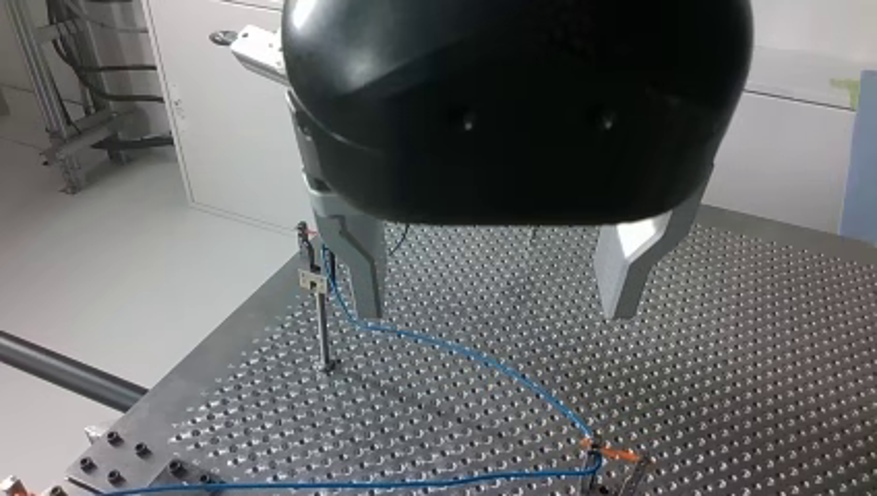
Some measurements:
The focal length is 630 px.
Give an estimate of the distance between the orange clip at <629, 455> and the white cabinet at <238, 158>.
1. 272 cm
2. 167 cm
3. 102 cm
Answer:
2
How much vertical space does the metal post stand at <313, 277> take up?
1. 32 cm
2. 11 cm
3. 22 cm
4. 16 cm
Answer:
4
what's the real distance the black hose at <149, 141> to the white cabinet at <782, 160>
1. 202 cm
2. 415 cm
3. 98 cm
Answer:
1
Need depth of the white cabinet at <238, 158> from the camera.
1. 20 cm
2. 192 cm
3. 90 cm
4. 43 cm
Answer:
2
